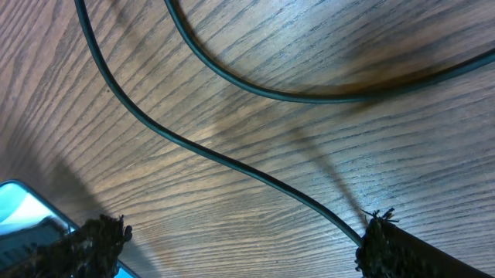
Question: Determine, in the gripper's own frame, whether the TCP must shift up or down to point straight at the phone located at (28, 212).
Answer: down

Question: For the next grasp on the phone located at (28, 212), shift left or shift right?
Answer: left

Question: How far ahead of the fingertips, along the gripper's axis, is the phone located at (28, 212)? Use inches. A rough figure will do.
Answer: roughly 4 inches

